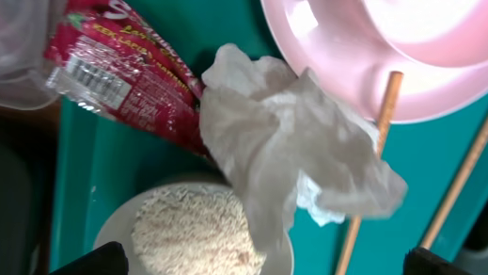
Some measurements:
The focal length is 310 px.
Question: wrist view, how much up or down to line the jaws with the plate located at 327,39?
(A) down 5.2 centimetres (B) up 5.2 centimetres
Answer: B

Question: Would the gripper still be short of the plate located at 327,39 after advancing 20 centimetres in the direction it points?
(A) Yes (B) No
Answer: B

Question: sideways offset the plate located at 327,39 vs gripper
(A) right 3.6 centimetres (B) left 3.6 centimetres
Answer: A

